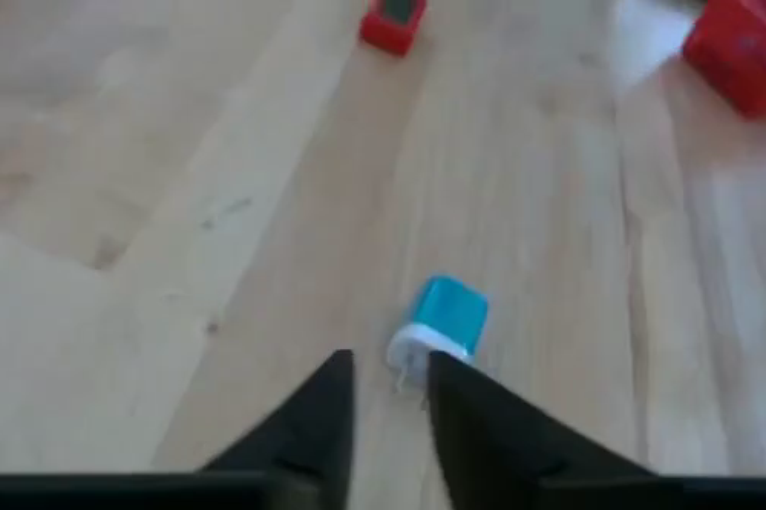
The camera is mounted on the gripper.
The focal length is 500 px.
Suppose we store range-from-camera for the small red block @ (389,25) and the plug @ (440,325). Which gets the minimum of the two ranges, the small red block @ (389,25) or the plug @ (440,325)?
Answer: The plug.
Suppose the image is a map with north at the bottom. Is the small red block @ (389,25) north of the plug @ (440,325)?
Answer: No.
